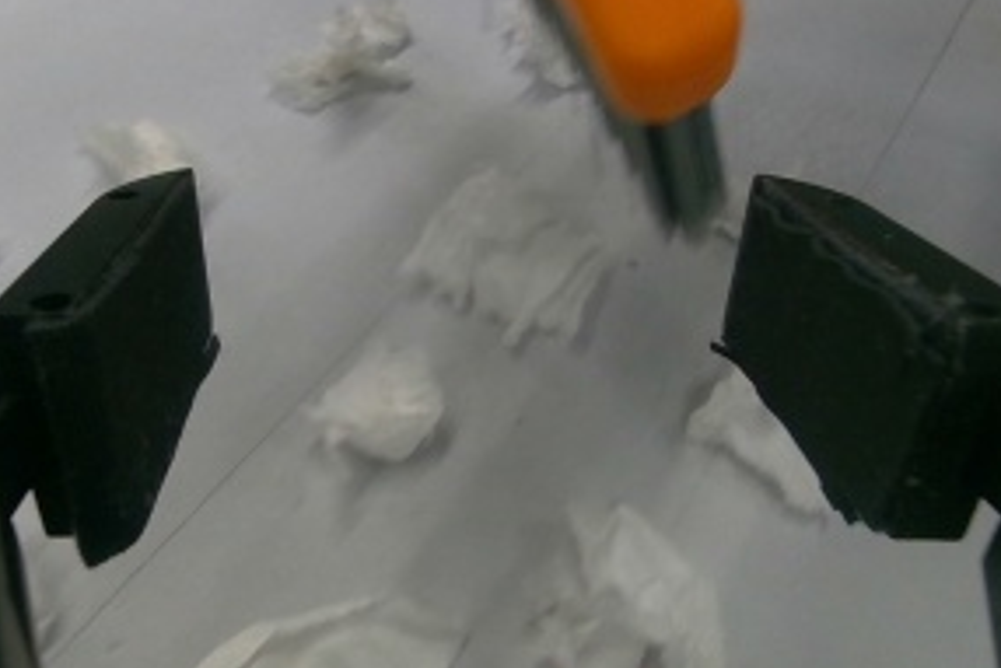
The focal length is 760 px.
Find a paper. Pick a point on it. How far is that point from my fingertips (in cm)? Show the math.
Where the fingertips would meet: pixel (457, 261), depth ≈ 10.8 cm
Paper: pixel (348, 659), depth ≈ 15.9 cm
Ahead = object depth − fingertip depth = 15.9 − 10.8 = 5.1 cm
Right of the fingertips ≈ -2.1 cm
Down from the fingertips ≈ 8.1 cm
Total distance = √(ahead² + right² + down²) = √(5.1² + (-2.1)² + 8.1²) = 9.8 cm
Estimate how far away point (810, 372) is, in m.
0.094
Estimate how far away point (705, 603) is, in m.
0.165
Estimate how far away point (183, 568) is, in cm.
17.2
